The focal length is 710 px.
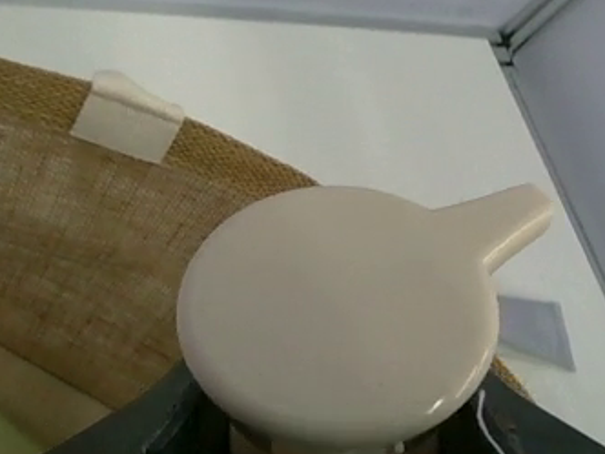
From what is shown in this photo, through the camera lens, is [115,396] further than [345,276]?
Yes

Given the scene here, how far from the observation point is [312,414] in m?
0.085

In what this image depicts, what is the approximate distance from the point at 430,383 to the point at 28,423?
40.8cm

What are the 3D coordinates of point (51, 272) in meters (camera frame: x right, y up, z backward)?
(-0.134, -0.025, -0.389)

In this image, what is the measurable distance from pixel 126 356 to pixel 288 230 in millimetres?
359

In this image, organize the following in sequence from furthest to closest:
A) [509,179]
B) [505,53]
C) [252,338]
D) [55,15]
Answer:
[505,53] → [509,179] → [55,15] → [252,338]

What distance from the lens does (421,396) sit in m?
0.087

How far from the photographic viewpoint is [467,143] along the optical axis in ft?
2.553

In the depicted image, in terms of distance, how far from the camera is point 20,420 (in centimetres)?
43.7

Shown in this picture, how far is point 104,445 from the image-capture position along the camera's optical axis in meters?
0.089

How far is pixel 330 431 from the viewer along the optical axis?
84 mm

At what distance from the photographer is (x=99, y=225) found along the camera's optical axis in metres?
0.343

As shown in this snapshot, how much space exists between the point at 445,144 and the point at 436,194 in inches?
2.76

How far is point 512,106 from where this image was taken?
85.4 centimetres

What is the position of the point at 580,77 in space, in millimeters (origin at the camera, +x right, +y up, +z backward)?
(345, 185, -868)

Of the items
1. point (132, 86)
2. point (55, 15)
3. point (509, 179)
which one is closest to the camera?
point (132, 86)

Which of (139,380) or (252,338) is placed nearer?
(252,338)

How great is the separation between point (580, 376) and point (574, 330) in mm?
52

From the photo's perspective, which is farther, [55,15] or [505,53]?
[505,53]

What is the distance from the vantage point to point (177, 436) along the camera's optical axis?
92 mm

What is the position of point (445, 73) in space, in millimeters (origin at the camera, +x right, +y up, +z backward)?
(165, 175, -816)

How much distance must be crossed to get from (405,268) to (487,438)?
0.026 metres

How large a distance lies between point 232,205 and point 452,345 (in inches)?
9.24
